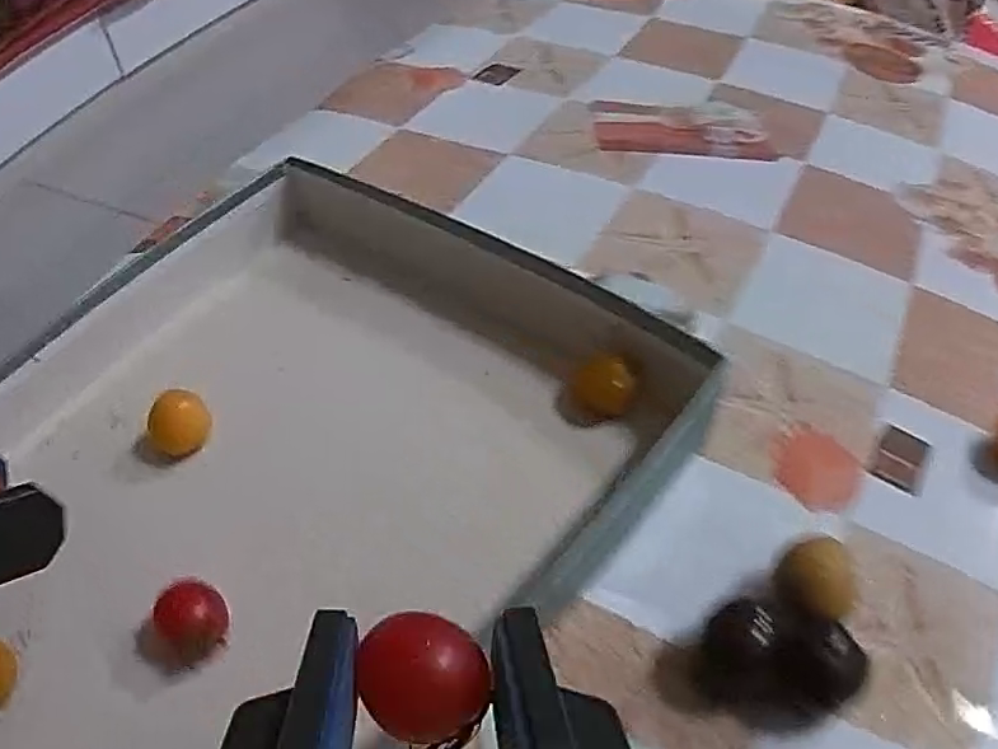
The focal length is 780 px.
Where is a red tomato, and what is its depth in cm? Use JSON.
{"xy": [421, 670], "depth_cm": 11.3}
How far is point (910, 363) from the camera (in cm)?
25.1
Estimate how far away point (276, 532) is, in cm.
24.3
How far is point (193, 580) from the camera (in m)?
0.215
